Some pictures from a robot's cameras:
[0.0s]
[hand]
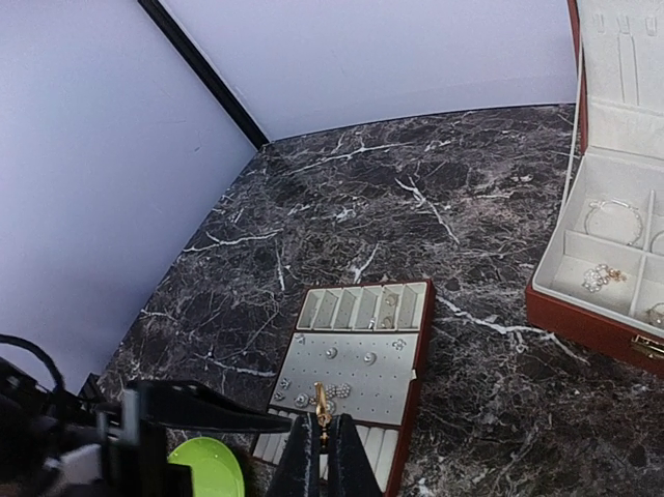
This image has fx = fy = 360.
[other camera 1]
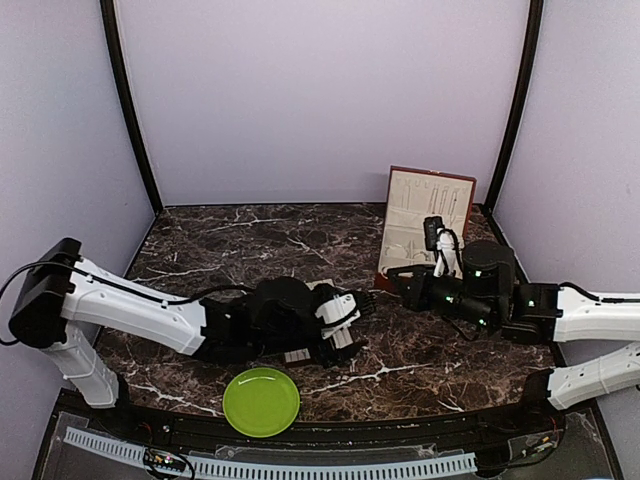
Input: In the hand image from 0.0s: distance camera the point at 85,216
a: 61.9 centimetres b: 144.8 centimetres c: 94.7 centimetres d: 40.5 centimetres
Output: a
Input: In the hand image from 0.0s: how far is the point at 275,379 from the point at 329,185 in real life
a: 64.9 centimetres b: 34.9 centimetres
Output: b
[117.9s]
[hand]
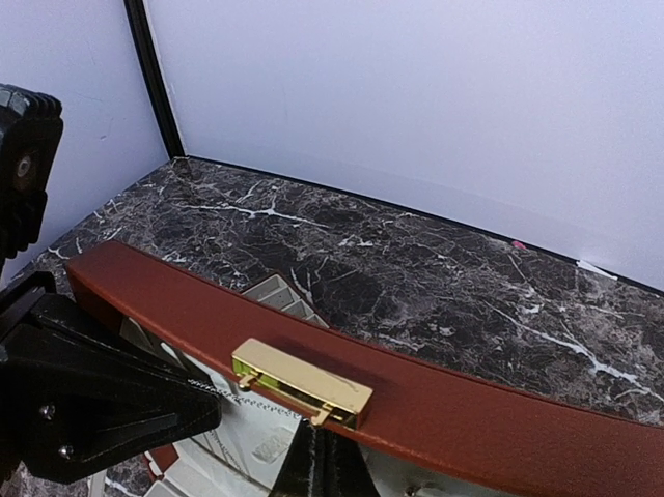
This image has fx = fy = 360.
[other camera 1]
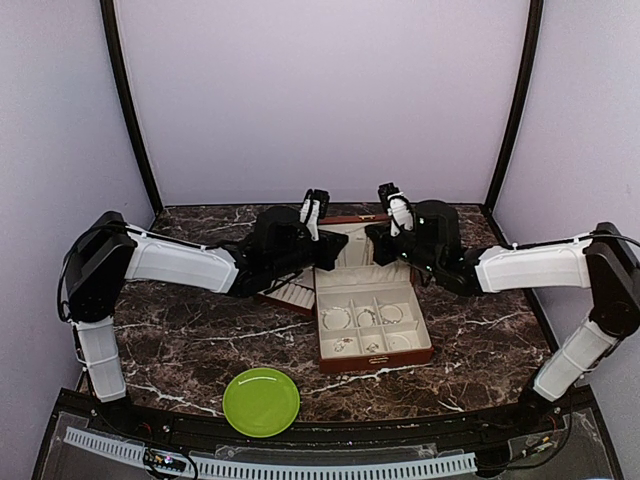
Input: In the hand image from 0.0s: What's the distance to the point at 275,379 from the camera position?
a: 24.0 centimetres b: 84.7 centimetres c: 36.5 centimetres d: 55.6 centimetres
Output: c
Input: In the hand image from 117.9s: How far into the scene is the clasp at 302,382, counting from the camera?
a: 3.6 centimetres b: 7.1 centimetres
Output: b
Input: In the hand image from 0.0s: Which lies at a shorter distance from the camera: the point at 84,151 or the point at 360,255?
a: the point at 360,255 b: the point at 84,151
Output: a
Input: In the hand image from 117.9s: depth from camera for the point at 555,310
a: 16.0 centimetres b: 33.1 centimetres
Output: b
